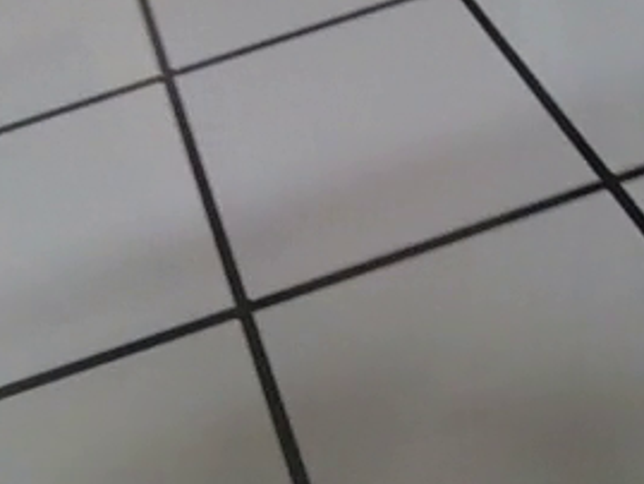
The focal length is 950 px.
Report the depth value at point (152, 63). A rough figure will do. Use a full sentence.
Relative to the camera, point (152, 63) sits at a depth of 31 cm.
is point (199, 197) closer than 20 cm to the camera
no
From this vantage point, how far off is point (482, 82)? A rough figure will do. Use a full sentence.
By my estimate, point (482, 82) is 28 cm from the camera.
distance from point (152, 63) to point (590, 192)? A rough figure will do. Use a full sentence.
The real-world distance between point (152, 63) and point (590, 192) is approximately 15 cm.
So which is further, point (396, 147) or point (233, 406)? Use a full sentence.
Between point (396, 147) and point (233, 406), the greater distance from the camera belongs to point (396, 147).
